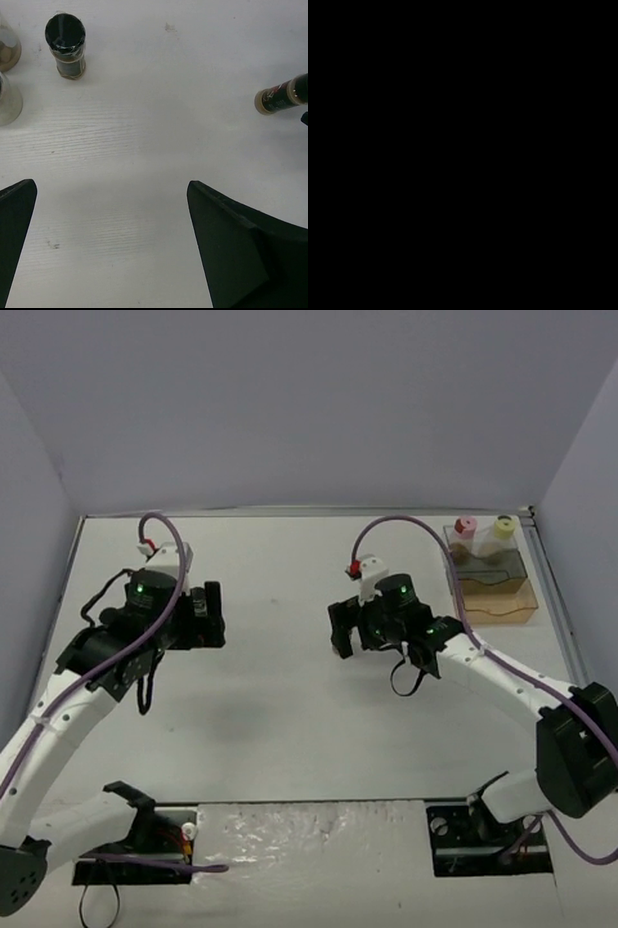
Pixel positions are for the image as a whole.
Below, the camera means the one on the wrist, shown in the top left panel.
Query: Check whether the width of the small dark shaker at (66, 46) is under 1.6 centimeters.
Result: no
